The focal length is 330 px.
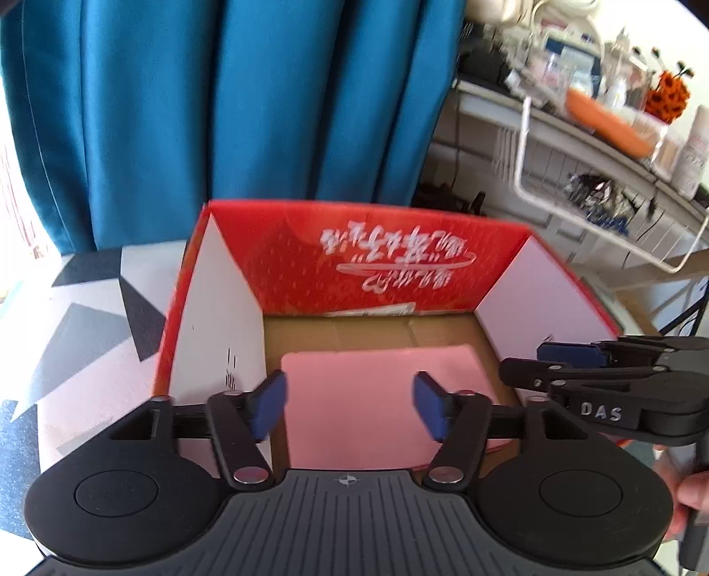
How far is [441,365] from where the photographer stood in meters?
0.28

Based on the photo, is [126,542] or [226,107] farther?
[226,107]

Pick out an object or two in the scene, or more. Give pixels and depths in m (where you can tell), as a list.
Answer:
- teal curtain (222, 111): 0.255 m
- flat pink slab (355, 377): 0.262 m
- open red cardboard box (355, 257): 0.278 m
- white wire basket (590, 191)
- cluttered shelf (621, 115)

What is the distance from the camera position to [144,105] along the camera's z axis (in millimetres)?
208

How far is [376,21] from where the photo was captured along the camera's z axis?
216mm

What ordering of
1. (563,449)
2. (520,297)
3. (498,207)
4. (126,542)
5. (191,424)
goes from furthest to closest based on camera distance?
1. (498,207)
2. (520,297)
3. (191,424)
4. (563,449)
5. (126,542)

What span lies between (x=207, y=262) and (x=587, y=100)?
437 millimetres

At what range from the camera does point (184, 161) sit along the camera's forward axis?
0.908 feet

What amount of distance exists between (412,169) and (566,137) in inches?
8.02

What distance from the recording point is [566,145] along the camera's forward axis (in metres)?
0.31

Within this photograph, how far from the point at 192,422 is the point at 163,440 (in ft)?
0.07

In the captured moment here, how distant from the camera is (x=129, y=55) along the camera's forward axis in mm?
162

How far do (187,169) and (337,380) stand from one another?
25.0 centimetres

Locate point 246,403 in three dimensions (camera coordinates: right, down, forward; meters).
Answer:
(-0.032, 0.032, 0.095)

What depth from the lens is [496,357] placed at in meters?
0.31

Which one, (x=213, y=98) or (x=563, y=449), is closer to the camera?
(x=563, y=449)

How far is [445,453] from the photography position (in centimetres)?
6.7

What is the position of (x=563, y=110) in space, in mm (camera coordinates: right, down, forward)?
(270, -237, 300)
